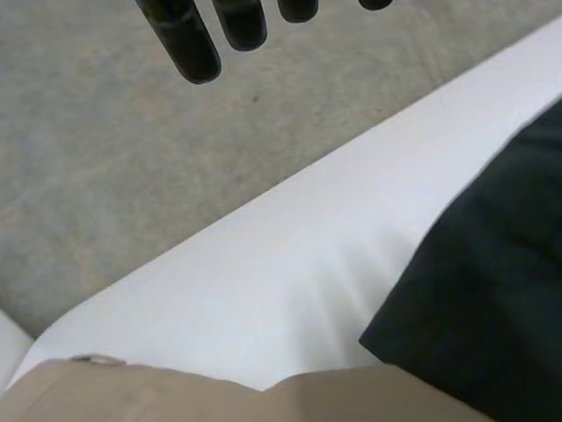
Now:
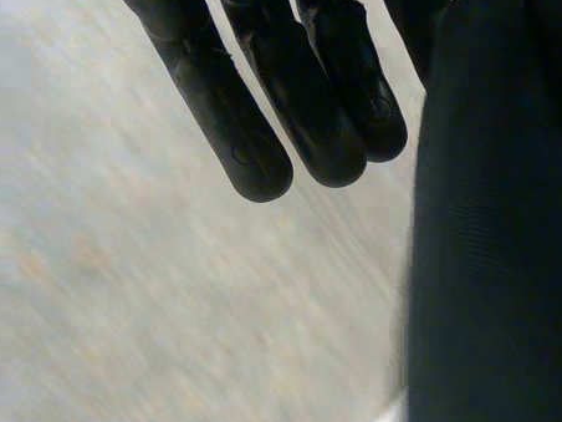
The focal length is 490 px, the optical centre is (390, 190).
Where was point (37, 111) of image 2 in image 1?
out of view
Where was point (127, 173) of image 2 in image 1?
out of view
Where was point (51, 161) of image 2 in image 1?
out of view
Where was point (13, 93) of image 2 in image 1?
out of view
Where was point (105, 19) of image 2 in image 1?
out of view
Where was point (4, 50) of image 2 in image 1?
out of view
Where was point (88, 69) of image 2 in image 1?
out of view
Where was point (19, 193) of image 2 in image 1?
out of view
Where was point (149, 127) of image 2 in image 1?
out of view
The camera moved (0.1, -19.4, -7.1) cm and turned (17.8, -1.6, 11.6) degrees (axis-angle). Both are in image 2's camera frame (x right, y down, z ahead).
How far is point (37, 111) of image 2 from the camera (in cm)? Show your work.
Match in image 1: out of view, so can't triangulate
Depth ≈ 56.3 cm
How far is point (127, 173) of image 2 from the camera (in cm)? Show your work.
Match in image 1: out of view, so can't triangulate
Depth ≈ 59.2 cm
